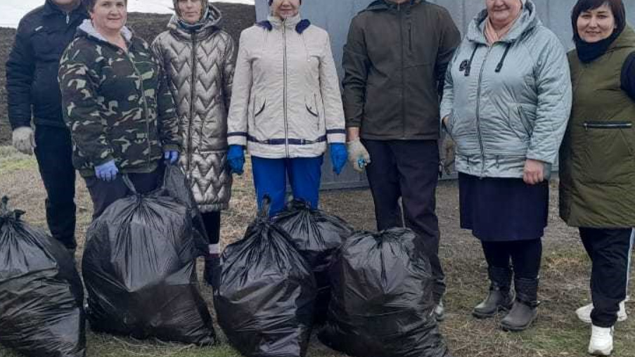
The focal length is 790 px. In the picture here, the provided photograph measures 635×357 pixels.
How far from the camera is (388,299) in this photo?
10.2 feet

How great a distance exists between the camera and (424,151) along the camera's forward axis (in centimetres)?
381

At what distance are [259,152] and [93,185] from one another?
812mm

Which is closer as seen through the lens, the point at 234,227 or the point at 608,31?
the point at 608,31

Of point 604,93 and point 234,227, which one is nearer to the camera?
point 604,93

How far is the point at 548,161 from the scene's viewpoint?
332cm

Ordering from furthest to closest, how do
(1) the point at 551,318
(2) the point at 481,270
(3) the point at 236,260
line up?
(2) the point at 481,270 > (1) the point at 551,318 > (3) the point at 236,260

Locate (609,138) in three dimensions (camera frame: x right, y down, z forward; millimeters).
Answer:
(1224, -167, 3300)

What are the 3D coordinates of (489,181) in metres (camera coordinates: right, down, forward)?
(0.76, 0.01, 3.48)

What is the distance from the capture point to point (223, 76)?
392 centimetres

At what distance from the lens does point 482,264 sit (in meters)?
4.63

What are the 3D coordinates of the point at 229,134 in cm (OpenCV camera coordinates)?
(-43, -21, 383)

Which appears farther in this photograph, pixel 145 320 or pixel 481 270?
pixel 481 270

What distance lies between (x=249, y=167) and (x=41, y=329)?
3.86 metres

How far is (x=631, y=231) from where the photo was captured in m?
3.45

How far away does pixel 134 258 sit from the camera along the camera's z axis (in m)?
3.28

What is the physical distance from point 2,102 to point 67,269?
29.7 ft

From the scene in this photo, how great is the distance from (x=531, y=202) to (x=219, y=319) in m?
1.43

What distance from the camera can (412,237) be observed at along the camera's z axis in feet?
10.7

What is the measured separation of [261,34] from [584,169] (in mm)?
1594

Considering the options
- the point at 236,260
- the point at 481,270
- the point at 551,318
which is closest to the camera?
the point at 236,260

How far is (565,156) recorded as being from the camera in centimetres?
349

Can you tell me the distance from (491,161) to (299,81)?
97 cm
